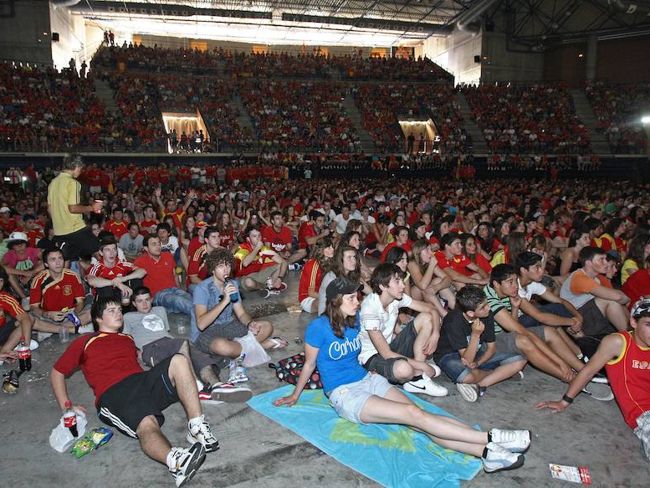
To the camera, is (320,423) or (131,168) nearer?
(320,423)

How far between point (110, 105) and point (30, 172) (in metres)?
11.2

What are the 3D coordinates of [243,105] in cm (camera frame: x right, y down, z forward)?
(-592, -1010, 3350)

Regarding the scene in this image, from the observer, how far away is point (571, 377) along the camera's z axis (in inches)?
193

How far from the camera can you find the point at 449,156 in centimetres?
2852

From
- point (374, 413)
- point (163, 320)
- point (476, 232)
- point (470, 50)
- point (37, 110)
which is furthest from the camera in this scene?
point (470, 50)

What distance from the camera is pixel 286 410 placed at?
436 cm

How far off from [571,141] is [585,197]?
19.1m

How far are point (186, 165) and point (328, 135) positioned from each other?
10.6m

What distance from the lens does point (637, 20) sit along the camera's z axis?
34405mm

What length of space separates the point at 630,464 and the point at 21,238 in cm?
858

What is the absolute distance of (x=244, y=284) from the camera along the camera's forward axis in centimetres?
841

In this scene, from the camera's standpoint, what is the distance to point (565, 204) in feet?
44.7

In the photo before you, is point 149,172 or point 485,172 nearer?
point 149,172

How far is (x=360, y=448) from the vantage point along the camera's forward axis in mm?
3819

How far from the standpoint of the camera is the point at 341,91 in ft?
120

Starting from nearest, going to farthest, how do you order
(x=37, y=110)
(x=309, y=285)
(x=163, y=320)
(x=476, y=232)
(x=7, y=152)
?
(x=163, y=320), (x=309, y=285), (x=476, y=232), (x=7, y=152), (x=37, y=110)

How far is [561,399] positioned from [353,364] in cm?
215

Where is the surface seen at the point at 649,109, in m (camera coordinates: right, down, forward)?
(22.41, -9.31, 33.06)

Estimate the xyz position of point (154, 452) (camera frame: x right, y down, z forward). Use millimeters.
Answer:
(-1250, 1525, 3342)

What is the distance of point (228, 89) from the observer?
34224 mm

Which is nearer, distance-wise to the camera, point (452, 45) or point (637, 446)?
point (637, 446)

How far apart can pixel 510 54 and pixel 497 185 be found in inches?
1027
